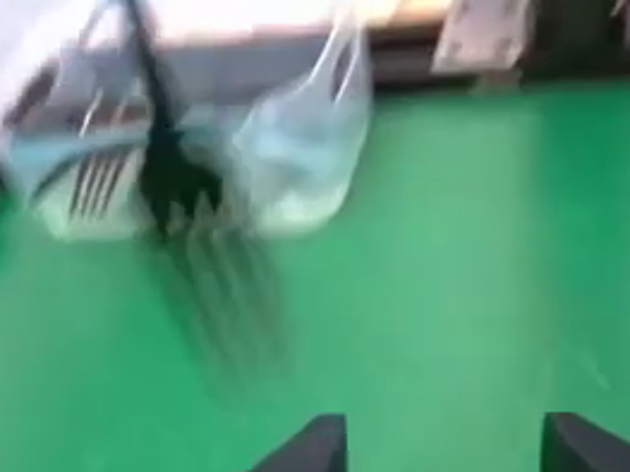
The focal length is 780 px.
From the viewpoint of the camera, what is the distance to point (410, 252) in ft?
1.237

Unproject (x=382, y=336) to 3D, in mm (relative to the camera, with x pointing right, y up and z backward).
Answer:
(30, -45, -339)

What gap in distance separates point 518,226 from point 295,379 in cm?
13.2

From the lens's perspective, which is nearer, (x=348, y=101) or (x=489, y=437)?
(x=489, y=437)

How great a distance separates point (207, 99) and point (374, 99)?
0.110 m

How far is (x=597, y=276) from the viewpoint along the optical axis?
1.096 feet

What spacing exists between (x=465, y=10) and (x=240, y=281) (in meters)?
0.250

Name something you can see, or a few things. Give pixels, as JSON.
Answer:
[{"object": "fork", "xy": [176, 188]}]

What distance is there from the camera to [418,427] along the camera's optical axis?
0.973ft

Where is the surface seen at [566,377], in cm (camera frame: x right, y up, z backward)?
(10.0, -5.6, -29.7)

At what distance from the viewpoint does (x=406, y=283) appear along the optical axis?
36.0 centimetres

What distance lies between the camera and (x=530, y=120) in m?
0.437

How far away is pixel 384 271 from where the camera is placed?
371 mm

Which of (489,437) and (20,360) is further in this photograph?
(20,360)

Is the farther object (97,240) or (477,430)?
(97,240)

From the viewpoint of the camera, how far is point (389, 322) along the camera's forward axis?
34.5 cm

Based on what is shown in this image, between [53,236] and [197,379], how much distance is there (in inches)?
6.52

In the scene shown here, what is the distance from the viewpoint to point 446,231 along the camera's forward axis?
382mm
